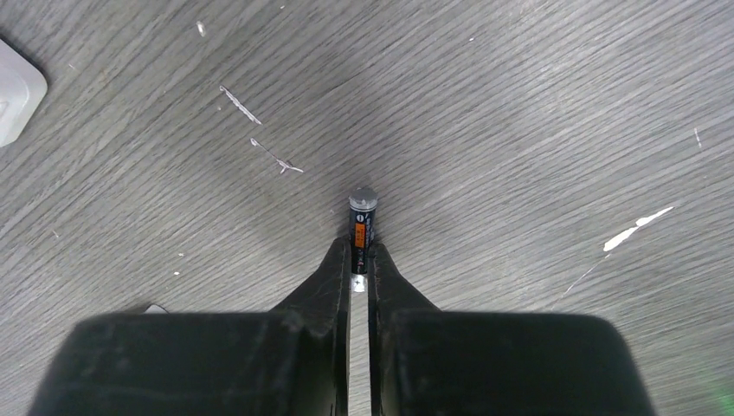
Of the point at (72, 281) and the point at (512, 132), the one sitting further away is the point at (72, 281).
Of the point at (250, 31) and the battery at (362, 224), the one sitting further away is the battery at (362, 224).
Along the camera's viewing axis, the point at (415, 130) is thirteen centimetres out.
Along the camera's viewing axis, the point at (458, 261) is fifteen centimetres out.
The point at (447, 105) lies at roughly twelve centimetres from the camera.
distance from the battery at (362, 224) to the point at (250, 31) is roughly seven centimetres
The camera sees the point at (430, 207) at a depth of fourteen centimetres.
